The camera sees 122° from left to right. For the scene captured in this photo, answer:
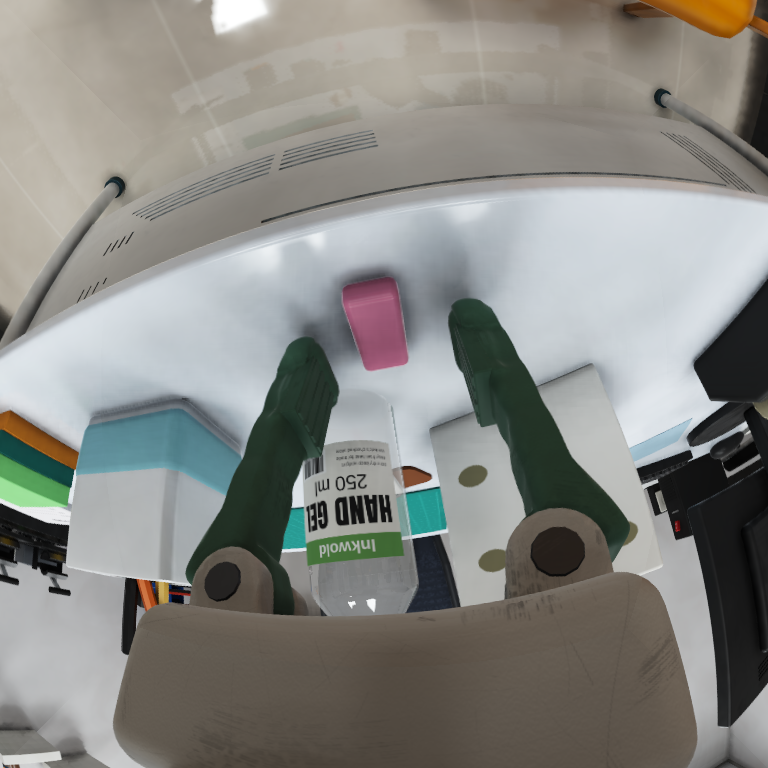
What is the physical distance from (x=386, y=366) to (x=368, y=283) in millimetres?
42

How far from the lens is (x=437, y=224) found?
10.7cm

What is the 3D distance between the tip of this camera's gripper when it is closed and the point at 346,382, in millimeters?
50

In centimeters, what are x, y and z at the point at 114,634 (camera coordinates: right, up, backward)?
(-151.0, -140.4, -126.7)

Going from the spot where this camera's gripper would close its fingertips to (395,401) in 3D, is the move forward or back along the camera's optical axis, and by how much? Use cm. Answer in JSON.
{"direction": "forward", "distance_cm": 6.6}

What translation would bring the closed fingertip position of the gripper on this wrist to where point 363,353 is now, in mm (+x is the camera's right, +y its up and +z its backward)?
(-11, 1, -8)

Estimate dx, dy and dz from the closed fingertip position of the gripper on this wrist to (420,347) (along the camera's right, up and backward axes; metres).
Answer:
(0.014, 0.005, -0.027)

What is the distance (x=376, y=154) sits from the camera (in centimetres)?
41.0

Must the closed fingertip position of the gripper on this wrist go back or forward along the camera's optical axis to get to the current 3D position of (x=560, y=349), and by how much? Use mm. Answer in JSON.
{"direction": "forward", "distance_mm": 42}

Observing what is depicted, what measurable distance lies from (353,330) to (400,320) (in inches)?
0.69

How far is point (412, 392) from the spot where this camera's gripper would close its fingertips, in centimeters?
6.4

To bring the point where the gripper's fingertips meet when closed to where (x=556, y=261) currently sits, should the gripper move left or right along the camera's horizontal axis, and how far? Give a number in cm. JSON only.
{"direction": "right", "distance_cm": 6.5}

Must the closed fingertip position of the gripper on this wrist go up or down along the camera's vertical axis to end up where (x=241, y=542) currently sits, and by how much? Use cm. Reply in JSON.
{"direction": "down", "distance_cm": 4.8}

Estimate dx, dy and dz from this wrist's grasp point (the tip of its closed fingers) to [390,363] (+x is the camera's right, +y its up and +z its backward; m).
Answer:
(0.000, -0.003, -0.016)

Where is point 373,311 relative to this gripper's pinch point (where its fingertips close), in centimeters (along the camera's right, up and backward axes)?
(-0.6, 1.4, 1.2)

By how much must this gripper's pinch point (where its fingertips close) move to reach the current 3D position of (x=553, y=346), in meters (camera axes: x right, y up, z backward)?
(0.086, 0.008, -0.038)

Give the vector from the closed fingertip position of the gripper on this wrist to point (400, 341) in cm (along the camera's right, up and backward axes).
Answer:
(0.4, 0.5, -0.4)

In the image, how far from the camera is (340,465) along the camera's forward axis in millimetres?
160

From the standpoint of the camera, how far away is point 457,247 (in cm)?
11.6

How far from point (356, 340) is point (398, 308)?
0.02 metres
